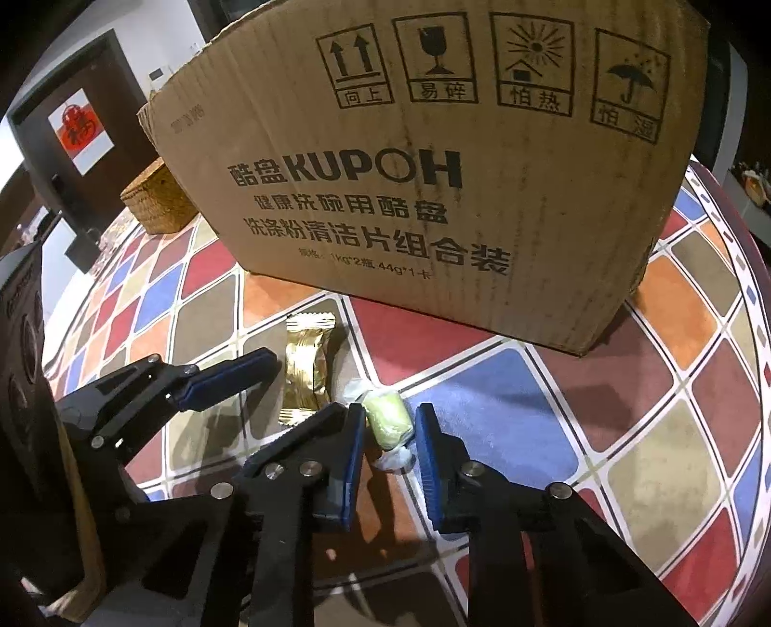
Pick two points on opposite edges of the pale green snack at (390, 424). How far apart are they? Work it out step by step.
True size ≈ 2.4 cm
Opposite edges: (379, 391), (398, 444)
Size in pixels = √((398 - 379)² + (444 - 391)²) = 56 px
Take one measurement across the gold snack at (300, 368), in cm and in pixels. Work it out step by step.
True size ≈ 2.1 cm
Opposite edges: (285, 367), (327, 370)
Size in pixels = √((327 - 285)² + (370 - 367)²) = 42 px
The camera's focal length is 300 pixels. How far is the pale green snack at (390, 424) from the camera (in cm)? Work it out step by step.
Distance = focal length · true size / size in pixels = 300 · 2.4 / 56 = 12.9 cm
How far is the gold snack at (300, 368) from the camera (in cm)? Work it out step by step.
Distance = focal length · true size / size in pixels = 300 · 2.1 / 42 = 15.0 cm
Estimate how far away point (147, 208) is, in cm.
27.9
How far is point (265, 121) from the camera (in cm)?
7.6
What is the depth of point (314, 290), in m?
0.183
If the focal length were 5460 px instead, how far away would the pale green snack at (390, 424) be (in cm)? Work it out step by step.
Distance = focal length · true size / size in pixels = 5460 · 2.4 / 56 = 234.0 cm
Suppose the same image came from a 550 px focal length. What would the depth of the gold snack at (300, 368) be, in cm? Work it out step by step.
Distance = focal length · true size / size in pixels = 550 · 2.1 / 42 = 27.5 cm
